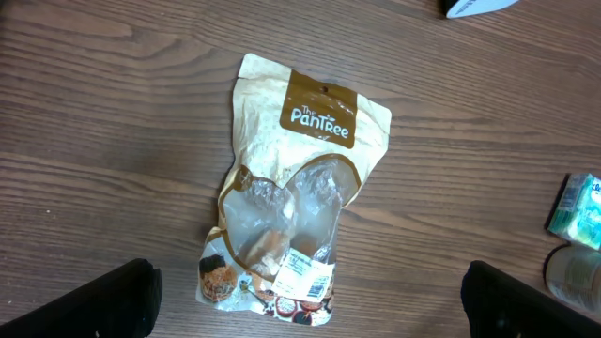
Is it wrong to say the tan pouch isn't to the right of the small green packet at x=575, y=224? No
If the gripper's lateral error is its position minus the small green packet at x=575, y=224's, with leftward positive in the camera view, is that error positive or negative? Positive
